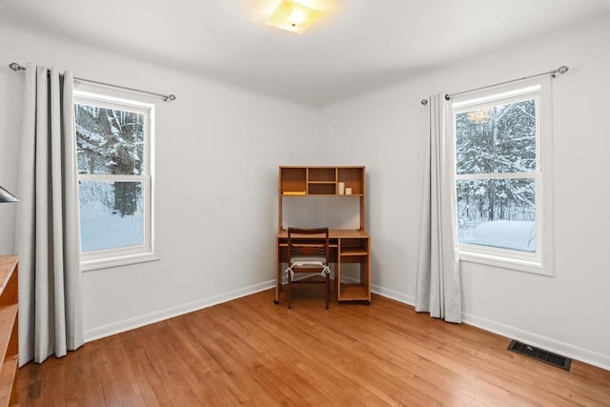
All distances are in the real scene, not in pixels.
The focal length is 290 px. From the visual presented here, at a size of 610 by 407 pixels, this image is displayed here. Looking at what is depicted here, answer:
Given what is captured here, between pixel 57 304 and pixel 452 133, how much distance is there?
3735mm

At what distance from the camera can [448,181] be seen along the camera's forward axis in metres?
2.87

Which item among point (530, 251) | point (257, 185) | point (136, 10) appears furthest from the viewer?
point (257, 185)

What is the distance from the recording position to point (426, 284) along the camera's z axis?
121 inches

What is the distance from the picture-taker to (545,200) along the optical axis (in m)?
2.39

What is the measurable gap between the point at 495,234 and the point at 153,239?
3.34 meters

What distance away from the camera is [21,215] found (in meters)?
2.13

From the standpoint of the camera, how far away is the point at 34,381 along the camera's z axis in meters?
1.97

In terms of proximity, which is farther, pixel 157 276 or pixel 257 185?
pixel 257 185

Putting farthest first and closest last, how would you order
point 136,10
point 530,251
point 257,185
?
point 257,185 → point 530,251 → point 136,10

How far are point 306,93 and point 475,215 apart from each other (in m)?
2.42

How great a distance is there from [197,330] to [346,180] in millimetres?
2434

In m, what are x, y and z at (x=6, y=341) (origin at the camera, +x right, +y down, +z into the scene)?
(-1.21, 0.56, 1.18)

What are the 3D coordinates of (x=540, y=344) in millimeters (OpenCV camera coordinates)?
(1942, 1161, 2402)

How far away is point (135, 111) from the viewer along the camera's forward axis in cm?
286

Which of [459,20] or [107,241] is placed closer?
[459,20]

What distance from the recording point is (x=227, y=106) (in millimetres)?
3404

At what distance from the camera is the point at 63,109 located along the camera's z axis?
231cm

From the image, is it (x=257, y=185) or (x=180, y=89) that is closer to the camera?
(x=180, y=89)

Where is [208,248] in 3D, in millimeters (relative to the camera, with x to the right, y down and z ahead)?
(-1086, 503, 3277)

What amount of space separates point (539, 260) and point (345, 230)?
6.74ft

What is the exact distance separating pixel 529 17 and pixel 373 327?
2779 millimetres

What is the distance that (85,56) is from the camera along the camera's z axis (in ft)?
8.11
